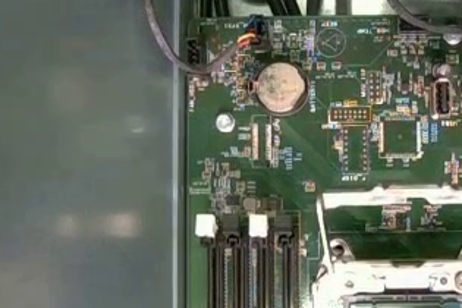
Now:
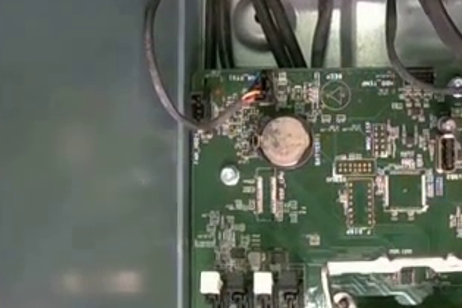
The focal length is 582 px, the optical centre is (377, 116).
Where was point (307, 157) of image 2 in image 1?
[302, 103]
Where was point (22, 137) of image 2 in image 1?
[18, 44]
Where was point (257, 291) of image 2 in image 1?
[252, 234]
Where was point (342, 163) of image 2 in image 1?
[337, 110]
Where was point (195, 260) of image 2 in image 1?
[191, 207]
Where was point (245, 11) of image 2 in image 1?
out of view
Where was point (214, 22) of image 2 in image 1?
out of view
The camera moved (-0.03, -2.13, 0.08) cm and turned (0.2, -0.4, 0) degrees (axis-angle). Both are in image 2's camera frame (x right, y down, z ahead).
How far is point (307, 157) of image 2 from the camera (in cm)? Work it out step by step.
Same point in image 1: (302, 103)
Lens distortion: small
Corrected for the turn = (302, 103) rotated by (-0.2, 0.4, 0) degrees = (306, 105)
Disparity in y = 105 − 157 = -52 px
Pixels from centre = 105 − 116 = -11 px
Depth = (focal length × move down − pixels from centre × move ahead) ÷ disparity = (582 × (-2.13) − (-11) × 0.08) ÷ (-52) = (-1239.66 − (-0.88)) ÷ (-52) = -1238.78 ÷ (-52) = 23.8 cm
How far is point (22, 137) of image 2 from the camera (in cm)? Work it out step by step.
Same point in image 1: (18, 44)
Lens distortion: small
Corrected for the turn = (18, 44) rotated by (-0.2, 0.4, 0) degrees = (24, 46)
Disparity in y = 46 − 137 = -91 px
Pixels from centre = 46 − 116 = -70 px
Depth = (focal length × move down − pixels from centre × move ahead) ÷ disparity = (582 × (-2.13) − (-70) × 0.08) ÷ (-91) = (-1239.66 − (-5.6)) ÷ (-91) = -1234.06 ÷ (-91) = 13.6 cm
